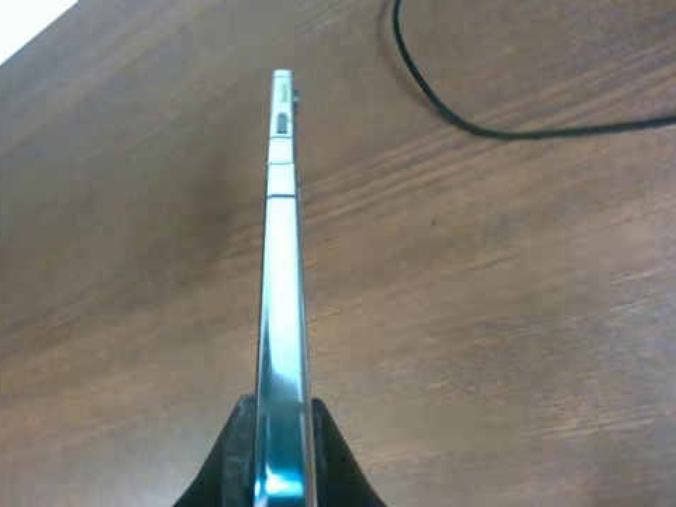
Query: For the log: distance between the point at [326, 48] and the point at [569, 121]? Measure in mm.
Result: 201 millimetres
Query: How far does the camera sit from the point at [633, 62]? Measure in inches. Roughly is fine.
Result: 12 inches
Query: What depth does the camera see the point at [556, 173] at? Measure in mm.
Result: 303 millimetres
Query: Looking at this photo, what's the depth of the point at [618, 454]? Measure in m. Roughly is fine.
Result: 0.26 metres
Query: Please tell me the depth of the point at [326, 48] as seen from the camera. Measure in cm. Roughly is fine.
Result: 39 centimetres
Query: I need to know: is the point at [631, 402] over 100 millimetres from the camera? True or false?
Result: True
